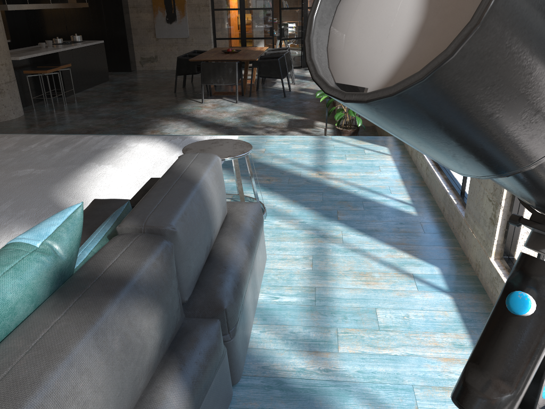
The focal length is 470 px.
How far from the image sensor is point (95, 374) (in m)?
1.03

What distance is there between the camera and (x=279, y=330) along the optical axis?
2094 mm

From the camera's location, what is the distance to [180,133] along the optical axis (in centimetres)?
696

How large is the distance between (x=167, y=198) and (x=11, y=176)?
2.93m

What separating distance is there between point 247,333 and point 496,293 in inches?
46.7

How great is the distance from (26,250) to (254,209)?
4.42 feet

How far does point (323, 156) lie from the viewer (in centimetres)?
438

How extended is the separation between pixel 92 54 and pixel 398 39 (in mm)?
11930

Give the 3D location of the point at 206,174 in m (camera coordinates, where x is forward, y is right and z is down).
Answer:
(2.01, -0.28, -0.13)

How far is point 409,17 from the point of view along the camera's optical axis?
0.24 meters

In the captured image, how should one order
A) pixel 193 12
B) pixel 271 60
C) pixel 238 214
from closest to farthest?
pixel 238 214
pixel 271 60
pixel 193 12

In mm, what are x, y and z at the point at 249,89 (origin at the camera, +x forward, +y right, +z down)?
(10288, -493, -2512)

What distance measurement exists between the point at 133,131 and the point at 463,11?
288 inches

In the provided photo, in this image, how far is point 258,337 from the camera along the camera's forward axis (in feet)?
6.75

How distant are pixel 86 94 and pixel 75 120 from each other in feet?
8.19

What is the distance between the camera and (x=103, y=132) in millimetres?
7127

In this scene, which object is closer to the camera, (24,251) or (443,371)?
(24,251)

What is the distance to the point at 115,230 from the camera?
68.6 inches

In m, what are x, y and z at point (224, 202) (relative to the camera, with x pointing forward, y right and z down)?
(2.17, -0.22, -0.01)

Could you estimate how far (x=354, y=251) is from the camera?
8.97 feet

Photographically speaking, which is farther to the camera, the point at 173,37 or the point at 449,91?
the point at 173,37

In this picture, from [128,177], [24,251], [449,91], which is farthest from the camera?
[128,177]

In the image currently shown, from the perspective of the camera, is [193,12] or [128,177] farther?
[193,12]
